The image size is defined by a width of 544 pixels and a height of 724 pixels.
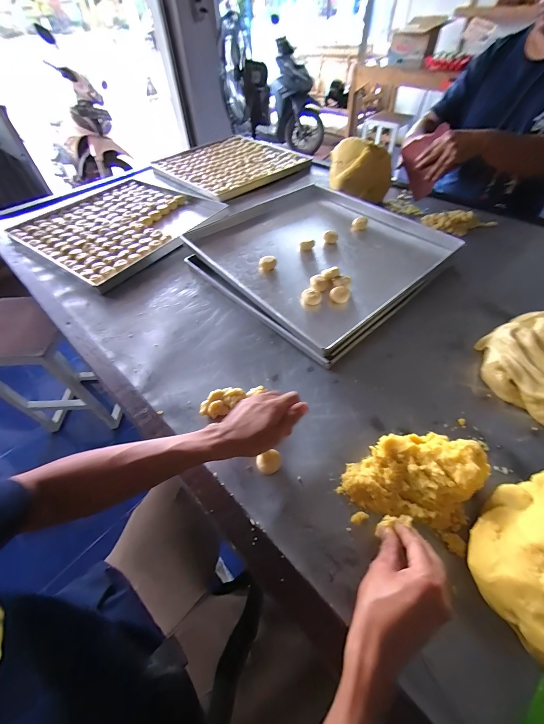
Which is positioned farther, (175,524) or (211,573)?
(175,524)

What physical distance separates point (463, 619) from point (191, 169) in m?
1.533

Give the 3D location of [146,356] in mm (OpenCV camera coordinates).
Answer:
(-261, -12, 593)

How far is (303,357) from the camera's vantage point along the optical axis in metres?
0.576

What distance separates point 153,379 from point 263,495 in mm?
300

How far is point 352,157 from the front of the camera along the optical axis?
88.2 centimetres

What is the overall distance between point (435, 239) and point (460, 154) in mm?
271

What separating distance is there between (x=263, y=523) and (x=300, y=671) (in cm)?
20.1

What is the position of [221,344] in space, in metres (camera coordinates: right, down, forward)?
(-0.109, -0.038, 0.610)

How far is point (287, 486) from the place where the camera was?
0.421 meters

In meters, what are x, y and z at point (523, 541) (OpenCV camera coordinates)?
(0.253, 0.181, 0.287)

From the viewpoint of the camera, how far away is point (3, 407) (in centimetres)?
180.2

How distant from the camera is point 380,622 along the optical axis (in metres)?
0.261

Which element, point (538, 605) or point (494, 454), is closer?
point (538, 605)

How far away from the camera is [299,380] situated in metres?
0.541

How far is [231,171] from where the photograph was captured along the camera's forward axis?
3.856 ft

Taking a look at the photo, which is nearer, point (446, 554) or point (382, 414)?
point (446, 554)

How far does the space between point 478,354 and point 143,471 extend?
0.616m

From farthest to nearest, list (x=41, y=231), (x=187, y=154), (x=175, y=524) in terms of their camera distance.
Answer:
(x=187, y=154), (x=41, y=231), (x=175, y=524)

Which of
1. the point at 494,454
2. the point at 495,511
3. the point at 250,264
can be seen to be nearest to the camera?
the point at 495,511

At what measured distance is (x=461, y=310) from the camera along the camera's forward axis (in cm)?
61.3

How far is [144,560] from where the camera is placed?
0.473 metres

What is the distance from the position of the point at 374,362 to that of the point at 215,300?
0.397 meters
